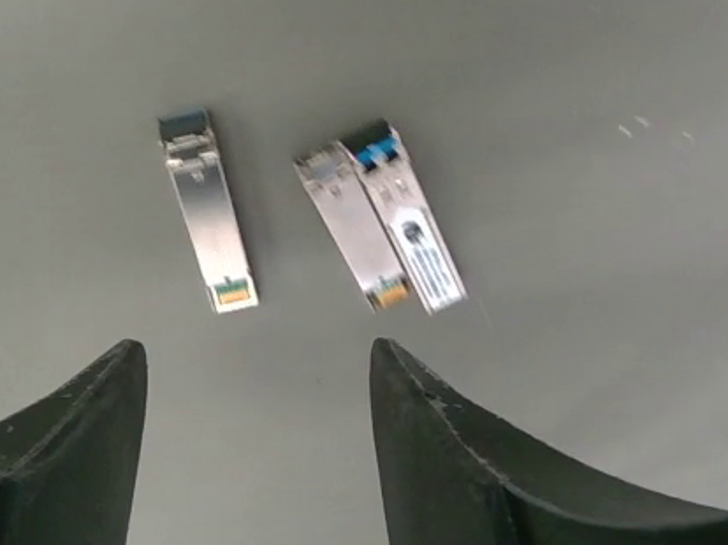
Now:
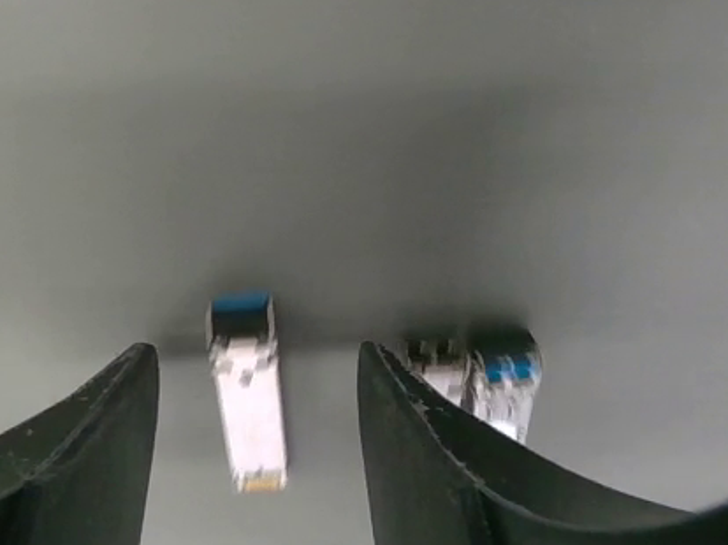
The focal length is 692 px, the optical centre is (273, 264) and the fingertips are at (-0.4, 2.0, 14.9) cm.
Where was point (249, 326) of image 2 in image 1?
[190, 129]
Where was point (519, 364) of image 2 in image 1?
[384, 146]
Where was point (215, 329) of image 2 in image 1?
[163, 135]
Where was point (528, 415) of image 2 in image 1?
[420, 191]
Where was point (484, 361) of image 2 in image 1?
[353, 153]
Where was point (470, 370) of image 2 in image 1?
[349, 163]
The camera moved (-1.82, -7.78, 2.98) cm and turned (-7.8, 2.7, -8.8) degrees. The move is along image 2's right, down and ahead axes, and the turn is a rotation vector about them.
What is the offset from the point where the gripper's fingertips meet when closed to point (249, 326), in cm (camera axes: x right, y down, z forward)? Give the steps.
In image 1: (190, 129)
Lens distortion: small
Corrected for the turn = (190, 129) rotated by (7.8, -2.7, 8.8) degrees = (183, 13)
Parallax in y = 13 - 326 = -313 px
Pixels from centre = 13 - 264 = -251 px
Depth = (focal length * move down - pixels from centre * move ahead) / parallax = (692 * (-7.78) - (-251) * 2.98) / (-313) = (-5383.76 - (-747.98)) / (-313) = -4635.78 / (-313) = 14.8 cm
Right of the camera = (x - centre x) * depth / focal length = (249 - 273) * 14.8 / 692 = -0.5 cm
Down from the camera = (y - centre y) * depth / focal length = (326 - 264) * 14.8 / 692 = 1.3 cm
Offset = (right, down, depth) - fingertips = (-0.5, 1.3, 14.8) - (-0.4, 2.0, 14.9) = (-0.1, -0.7, -0.1) cm
Would the fingertips close on that exact spot? yes
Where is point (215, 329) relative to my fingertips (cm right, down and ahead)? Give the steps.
In image 1: (163, 135)
Lens distortion: small
Corrected for the turn = (163, 135) rotated by (7.8, -2.7, 8.8) degrees = (154, 14)
Parallax in y = 14 - 329 = -315 px
Pixels from centre = 14 - 264 = -250 px
Depth = (focal length * move down - pixels from centre * move ahead) / parallax = (692 * (-7.78) - (-250) * 2.98) / (-315) = (-5383.76 - (-745)) / (-315) = -4638.76 / (-315) = 14.7 cm
Right of the camera = (x - centre x) * depth / focal length = (215 - 273) * 14.7 / 692 = -1.2 cm
Down from the camera = (y - centre y) * depth / focal length = (329 - 264) * 14.7 / 692 = 1.4 cm
Offset = (right, down, depth) - fingertips = (-1.2, 1.4, 14.7) - (-0.4, 2.0, 14.9) = (-0.8, -0.6, -0.2) cm
Would the fingertips close on that exact spot? yes
